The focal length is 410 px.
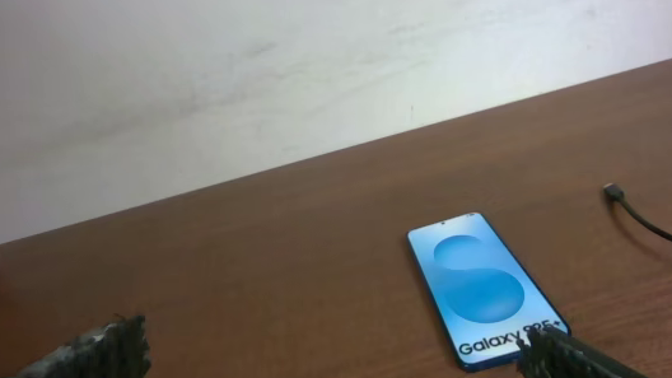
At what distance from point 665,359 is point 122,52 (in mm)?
631

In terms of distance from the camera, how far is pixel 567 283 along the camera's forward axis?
30.4cm

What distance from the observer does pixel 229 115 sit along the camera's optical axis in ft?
1.958

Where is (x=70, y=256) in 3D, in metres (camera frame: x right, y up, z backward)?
(-0.359, -0.091, -0.560)

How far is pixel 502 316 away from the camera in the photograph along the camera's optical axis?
0.286m

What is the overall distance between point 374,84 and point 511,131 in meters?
0.197

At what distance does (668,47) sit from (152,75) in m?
0.742

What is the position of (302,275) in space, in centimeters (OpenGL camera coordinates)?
(-3.2, -8.3, -39.6)

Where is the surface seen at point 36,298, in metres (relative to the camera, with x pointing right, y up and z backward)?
(-0.357, -0.131, -0.491)

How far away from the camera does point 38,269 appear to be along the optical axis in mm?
554

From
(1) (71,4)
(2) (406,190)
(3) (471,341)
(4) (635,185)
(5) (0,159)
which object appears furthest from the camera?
(5) (0,159)

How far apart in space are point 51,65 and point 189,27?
18.9 centimetres

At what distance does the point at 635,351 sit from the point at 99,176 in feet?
2.200

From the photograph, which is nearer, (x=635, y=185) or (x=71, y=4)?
(x=635, y=185)

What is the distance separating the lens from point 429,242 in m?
0.376

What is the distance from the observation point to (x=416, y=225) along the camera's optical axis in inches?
16.45

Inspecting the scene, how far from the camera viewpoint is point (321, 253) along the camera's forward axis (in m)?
0.419

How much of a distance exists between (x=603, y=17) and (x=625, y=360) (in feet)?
1.699

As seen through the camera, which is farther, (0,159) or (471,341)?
(0,159)

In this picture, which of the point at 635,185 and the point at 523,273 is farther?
the point at 635,185

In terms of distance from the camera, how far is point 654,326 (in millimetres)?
256

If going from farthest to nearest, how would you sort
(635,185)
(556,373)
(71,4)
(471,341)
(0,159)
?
(0,159), (71,4), (635,185), (471,341), (556,373)

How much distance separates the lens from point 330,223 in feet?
1.517
